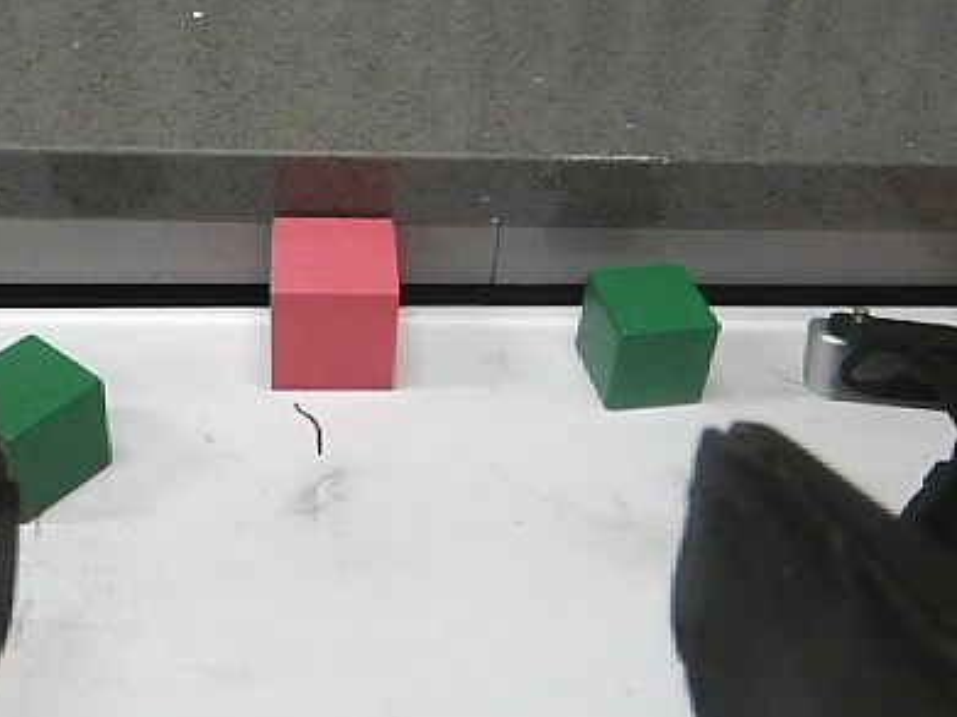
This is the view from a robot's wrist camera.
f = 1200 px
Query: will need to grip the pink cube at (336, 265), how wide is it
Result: 2.2in
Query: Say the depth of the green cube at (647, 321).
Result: 21.8in
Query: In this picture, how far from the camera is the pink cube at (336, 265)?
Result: 22.0in
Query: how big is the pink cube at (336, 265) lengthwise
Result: 3.2in
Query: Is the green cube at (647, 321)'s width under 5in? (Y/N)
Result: Y
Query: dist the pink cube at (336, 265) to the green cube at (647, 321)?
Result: 5.7in
